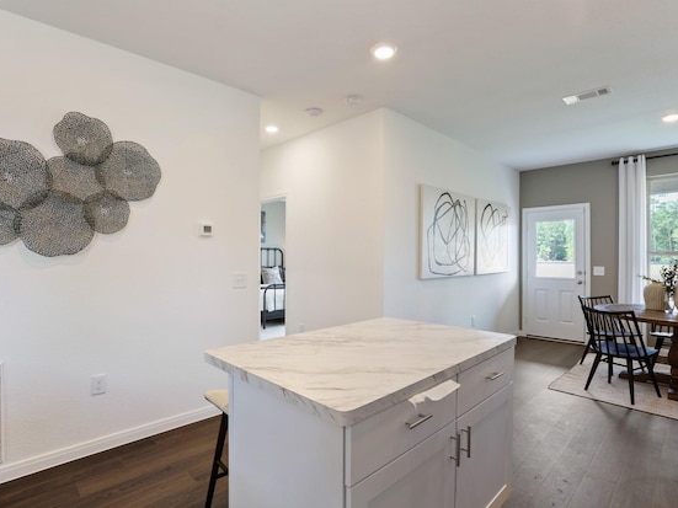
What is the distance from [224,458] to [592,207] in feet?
19.0

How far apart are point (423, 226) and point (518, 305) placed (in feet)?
10.3

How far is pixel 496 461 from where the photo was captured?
5.71 feet

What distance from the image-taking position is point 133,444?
2.48m

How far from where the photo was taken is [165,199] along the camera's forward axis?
270 centimetres

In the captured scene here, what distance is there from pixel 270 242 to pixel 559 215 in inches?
211

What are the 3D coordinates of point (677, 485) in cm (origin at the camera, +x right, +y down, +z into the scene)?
(185, 127, 216)

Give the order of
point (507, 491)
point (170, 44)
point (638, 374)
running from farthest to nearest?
point (638, 374) → point (170, 44) → point (507, 491)

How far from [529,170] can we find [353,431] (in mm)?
6260

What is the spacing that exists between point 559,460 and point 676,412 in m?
1.51

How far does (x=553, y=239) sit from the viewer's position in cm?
600

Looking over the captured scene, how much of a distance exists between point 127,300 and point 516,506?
101 inches

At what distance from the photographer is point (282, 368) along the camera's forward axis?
4.33 feet

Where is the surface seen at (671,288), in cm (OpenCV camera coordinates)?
(331, 35, 392)

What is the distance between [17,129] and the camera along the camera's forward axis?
2.10m

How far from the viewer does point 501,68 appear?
9.35 ft

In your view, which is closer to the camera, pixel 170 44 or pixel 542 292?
pixel 170 44

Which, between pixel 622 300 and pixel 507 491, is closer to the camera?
pixel 507 491

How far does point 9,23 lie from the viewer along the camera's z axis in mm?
2093

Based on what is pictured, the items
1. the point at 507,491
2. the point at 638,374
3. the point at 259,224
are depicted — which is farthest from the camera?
the point at 638,374

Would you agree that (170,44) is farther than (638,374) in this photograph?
No

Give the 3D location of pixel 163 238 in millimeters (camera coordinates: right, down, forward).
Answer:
(-1262, -114, 2682)

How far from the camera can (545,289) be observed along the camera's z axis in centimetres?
602
